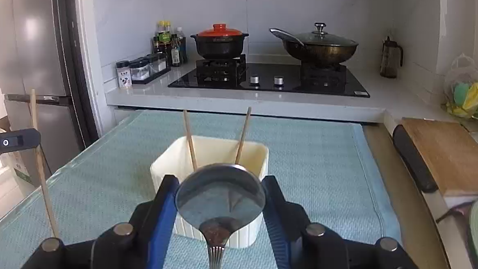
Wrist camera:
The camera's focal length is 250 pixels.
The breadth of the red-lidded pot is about 8.0in.
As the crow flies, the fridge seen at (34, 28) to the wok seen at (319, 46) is 48.1in.
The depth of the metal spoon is 4.1in.
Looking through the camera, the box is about 15.3in away.
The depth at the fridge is 34.9in.
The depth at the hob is 37.7in.
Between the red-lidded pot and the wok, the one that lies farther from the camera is the red-lidded pot.
